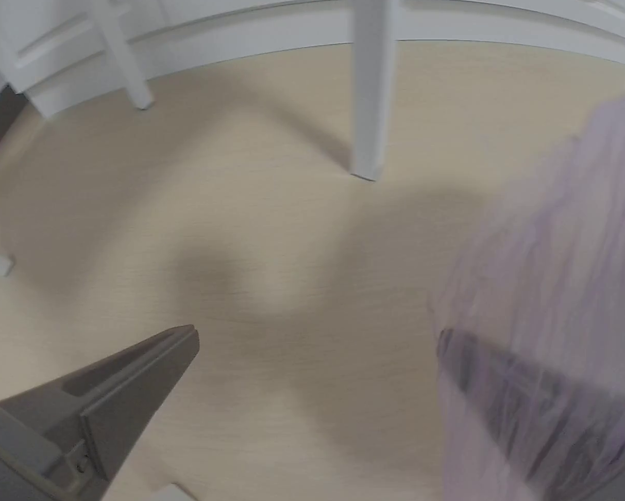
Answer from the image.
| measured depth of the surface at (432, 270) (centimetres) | 20.8 |
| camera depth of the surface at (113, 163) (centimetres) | 29.8 |
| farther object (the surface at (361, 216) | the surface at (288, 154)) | surface at (288, 154) |
